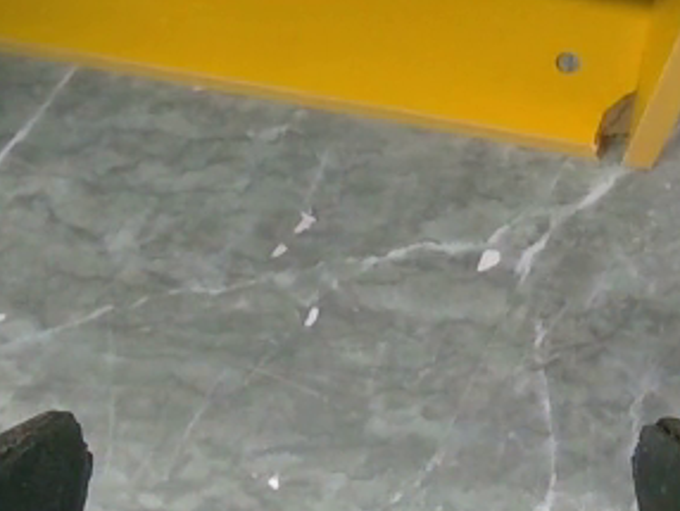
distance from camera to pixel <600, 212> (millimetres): 382
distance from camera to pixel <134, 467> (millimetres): 365
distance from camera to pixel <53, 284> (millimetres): 394
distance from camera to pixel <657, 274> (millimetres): 371
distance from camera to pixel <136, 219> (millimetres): 400
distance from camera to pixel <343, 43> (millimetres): 409
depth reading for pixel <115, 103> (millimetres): 420
